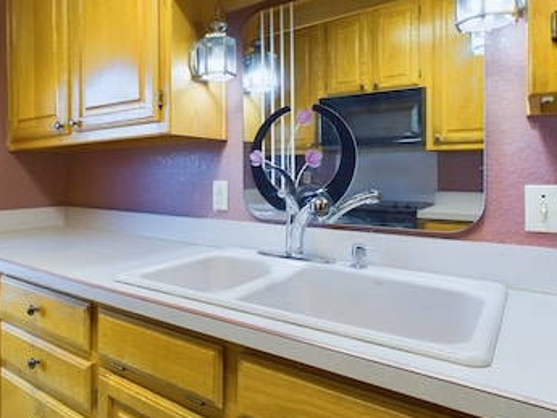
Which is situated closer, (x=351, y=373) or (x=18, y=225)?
(x=351, y=373)

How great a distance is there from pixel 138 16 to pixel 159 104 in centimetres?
31

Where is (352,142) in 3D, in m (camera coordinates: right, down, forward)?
(0.21, -0.21, 1.41)

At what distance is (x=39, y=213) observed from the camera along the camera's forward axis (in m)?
2.11

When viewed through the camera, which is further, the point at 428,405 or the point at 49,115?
the point at 49,115

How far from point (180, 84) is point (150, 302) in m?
0.72

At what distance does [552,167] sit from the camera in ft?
3.78

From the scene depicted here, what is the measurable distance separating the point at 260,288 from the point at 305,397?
0.34 meters

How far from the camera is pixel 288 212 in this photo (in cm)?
140

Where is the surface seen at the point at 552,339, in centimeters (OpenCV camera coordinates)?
(45, 21, 90)

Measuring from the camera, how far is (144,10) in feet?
4.39

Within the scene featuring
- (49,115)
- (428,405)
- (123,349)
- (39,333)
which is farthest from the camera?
(49,115)

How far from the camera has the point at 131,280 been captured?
3.67 feet

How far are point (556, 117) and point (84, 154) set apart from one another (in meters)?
1.91

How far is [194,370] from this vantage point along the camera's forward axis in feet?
3.24

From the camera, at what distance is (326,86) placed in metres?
1.44

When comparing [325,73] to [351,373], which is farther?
[325,73]

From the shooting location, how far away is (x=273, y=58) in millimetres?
1504

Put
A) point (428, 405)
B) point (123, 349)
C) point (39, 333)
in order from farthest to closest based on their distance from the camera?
1. point (39, 333)
2. point (123, 349)
3. point (428, 405)

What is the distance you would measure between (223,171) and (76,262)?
1.96 feet

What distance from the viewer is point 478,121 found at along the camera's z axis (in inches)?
48.2

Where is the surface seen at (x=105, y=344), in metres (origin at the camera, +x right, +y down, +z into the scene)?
(-0.44, 0.34, 1.13)

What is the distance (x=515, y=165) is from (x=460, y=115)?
0.18 metres
